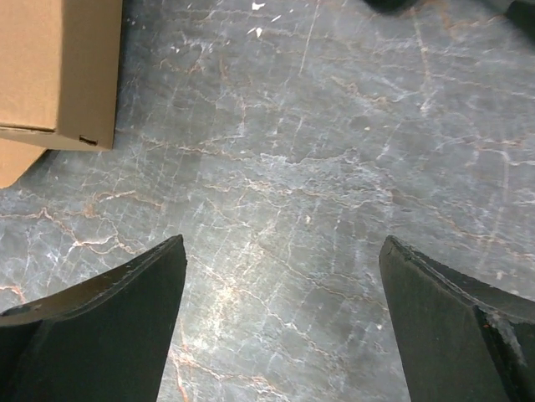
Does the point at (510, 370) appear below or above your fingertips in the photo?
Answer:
below
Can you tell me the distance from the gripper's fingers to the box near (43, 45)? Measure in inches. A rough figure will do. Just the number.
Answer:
7
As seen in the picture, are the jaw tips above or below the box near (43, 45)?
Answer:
below
